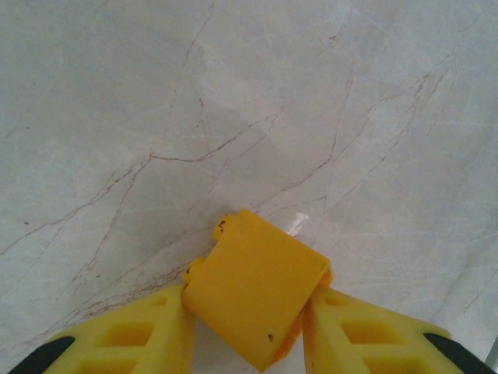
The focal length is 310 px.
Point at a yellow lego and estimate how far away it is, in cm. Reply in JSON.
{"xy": [250, 291], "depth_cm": 8.0}
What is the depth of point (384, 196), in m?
0.118
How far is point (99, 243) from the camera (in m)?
0.091
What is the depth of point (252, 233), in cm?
8.6
